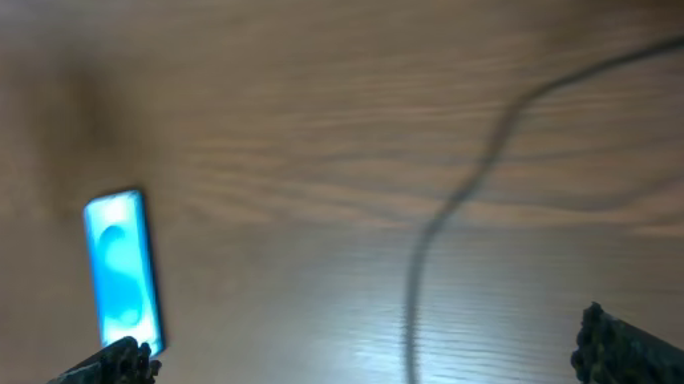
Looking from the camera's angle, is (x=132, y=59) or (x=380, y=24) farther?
(x=132, y=59)

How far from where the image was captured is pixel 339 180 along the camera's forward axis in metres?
0.341

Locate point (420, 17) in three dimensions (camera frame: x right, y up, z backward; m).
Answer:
(0.058, 0.128, -0.318)

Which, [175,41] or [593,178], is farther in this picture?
[175,41]

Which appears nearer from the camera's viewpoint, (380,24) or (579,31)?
(579,31)

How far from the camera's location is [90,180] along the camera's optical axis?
441 millimetres

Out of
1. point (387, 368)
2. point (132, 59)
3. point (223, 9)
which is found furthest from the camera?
point (132, 59)

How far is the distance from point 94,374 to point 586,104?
30.0 cm

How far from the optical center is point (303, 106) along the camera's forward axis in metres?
0.352

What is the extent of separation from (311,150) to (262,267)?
108mm

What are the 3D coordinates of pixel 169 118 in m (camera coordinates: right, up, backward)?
(-0.161, 0.068, -0.403)

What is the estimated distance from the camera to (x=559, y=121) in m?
0.284

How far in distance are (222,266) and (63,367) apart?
0.243m

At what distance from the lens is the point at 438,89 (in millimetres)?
313

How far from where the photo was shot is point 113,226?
417 mm

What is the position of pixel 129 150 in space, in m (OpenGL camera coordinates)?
(-0.207, 0.040, -0.421)

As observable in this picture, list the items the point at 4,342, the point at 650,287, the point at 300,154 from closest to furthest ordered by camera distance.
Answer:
the point at 650,287
the point at 300,154
the point at 4,342

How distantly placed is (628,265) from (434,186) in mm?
133

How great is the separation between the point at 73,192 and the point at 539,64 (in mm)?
452

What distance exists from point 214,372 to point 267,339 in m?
0.067

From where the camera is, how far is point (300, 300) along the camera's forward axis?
1.162 ft

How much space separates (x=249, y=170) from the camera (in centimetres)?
37.2

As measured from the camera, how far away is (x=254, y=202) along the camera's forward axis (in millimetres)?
370
